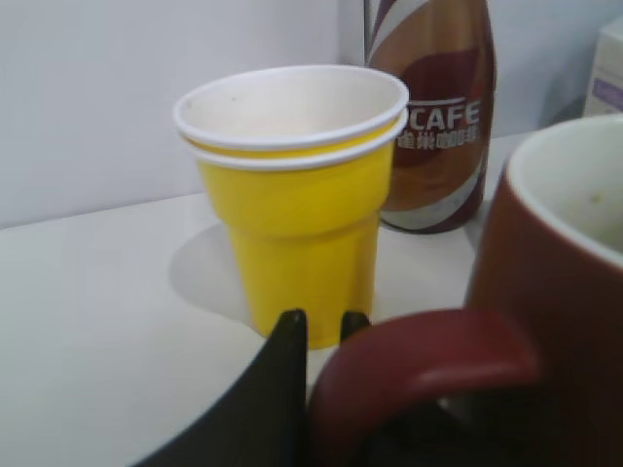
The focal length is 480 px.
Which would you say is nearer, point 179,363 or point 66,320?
point 179,363

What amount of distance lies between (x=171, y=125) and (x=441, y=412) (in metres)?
0.22

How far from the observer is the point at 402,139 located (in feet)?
0.66

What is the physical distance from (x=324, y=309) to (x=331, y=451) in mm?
85

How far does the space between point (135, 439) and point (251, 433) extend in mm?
93

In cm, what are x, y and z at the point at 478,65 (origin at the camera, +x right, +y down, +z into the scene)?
(6.6, -6.0, 19.0)

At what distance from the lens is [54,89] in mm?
235

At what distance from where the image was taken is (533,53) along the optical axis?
295 millimetres

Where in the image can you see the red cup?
(544, 321)

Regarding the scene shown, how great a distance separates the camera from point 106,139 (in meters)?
0.25

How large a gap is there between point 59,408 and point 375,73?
5.89 inches

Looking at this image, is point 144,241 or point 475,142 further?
point 144,241

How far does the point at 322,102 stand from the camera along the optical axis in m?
0.18

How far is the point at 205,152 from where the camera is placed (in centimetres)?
12.7

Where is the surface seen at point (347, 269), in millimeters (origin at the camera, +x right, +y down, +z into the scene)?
(11, 17, 153)

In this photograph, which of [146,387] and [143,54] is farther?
[143,54]

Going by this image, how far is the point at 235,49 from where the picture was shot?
0.814ft

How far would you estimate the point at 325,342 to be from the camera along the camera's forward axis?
16.6 cm
